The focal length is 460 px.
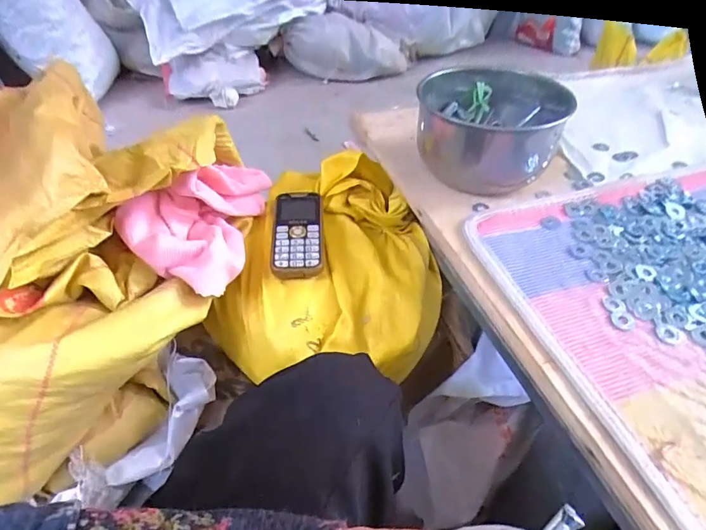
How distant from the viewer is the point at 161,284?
18.29 inches

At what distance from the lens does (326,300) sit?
48.0cm

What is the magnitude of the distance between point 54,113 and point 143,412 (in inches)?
12.74

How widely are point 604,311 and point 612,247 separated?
0.097 metres

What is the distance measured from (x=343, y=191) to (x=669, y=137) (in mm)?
447

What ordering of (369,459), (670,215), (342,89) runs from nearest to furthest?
(369,459) < (670,215) < (342,89)

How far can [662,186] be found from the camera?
528mm

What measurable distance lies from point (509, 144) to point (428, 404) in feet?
1.089

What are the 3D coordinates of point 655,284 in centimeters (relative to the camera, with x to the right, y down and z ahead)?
(26.8, 1.8, 40.5)

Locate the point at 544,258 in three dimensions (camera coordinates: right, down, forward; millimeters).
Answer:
(182, -6, 435)

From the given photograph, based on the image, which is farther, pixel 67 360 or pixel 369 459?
pixel 67 360

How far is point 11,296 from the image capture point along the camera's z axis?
407 millimetres

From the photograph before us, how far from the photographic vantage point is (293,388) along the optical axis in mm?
359

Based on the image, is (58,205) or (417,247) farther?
(417,247)

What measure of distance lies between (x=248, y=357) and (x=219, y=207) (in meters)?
0.173

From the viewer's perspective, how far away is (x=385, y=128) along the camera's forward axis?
65.7 centimetres

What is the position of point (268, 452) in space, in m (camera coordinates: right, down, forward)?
(-0.061, 0.135, 0.330)

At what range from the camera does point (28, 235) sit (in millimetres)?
361

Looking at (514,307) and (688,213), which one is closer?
(514,307)

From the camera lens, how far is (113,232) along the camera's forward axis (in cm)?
47.5

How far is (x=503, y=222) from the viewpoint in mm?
481

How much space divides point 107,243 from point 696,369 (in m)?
0.542

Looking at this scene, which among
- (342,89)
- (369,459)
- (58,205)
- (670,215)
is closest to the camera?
(369,459)
